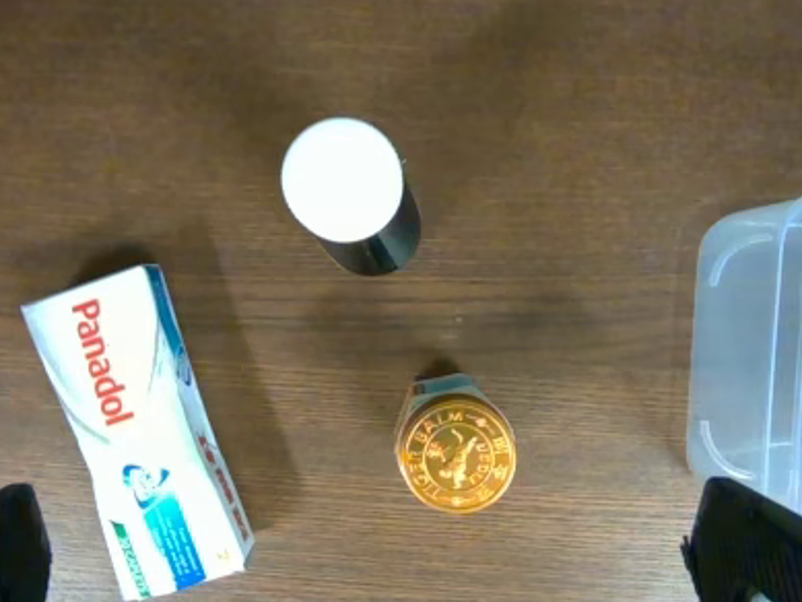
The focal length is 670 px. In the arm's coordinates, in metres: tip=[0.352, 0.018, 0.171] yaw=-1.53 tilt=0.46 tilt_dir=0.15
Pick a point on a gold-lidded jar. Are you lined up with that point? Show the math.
Gold-lidded jar: at (452, 433)
Going straight down, the gripper lands at: (393, 364)
Offset right in the picture ≈ 0.020 m
Offset up in the picture ≈ -0.016 m
Picture right, in the arm's axes = (cos(yaw), sin(yaw)) = (cos(-1.53), sin(-1.53)) = (0.041, -0.999)
Picture up, in the arm's axes = (-sin(yaw), cos(yaw)) = (0.999, 0.041)
Move = offset right · picture right + offset up · picture up = 0.020 · (0.041, -0.999) + (-0.016) · (0.999, 0.041) = (-0.015, -0.021) m
Target = tip + move = (0.352, 0.018) + (-0.015, -0.021) = (0.337, -0.003) m
Distance to move = √((-0.015)² + (-0.021)²) = 0.026 m
Lined up (within 0.02 m)? 0.026 ≥ 0.02, so no
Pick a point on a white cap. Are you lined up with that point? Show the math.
White cap: at (343, 178)
Going straight down, the gripper lands at: (393, 364)
Offset right in the picture ≈ -0.012 m
Offset up in the picture ≈ 0.060 m
Picture right, in the arm's axes = (cos(yaw), sin(yaw)) = (cos(-1.53), sin(-1.53)) = (0.041, -0.999)
Picture up, in the arm's axes = (-sin(yaw), cos(yaw)) = (0.999, 0.041)
Move = offset right · picture right + offset up · picture up = -0.012 · (0.041, -0.999) + 0.060 · (0.999, 0.041) = (0.059, 0.014) m
Target = tip + move = (0.352, 0.018) + (0.059, 0.014) = (0.411, 0.032) m
Distance to move = √(0.059² + 0.014²) = 0.061 m
Lined up (within 0.02 m)? 0.061 ≥ 0.02, so no
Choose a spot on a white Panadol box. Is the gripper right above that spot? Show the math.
White Panadol box: at (106, 332)
Going straight down, the gripper lands at: (393, 364)
Offset right in the picture ≈ -0.108 m
Offset up in the picture ≈ 0.013 m
Picture right, in the arm's axes = (cos(yaw), sin(yaw)) = (cos(-1.53), sin(-1.53)) = (0.041, -0.999)
Picture up, in the arm's axes = (-sin(yaw), cos(yaw)) = (0.999, 0.041)
Move = offset right · picture right + offset up · picture up = -0.108 · (0.041, -0.999) + 0.013 · (0.999, 0.041) = (0.009, 0.108) m
Target = tip + move = (0.352, 0.018) + (0.009, 0.108) = (0.361, 0.126) m
Distance to move = √(0.009² + 0.108²) = 0.108 m
Lined up (within 0.02 m)? 0.108 ≥ 0.02, so no
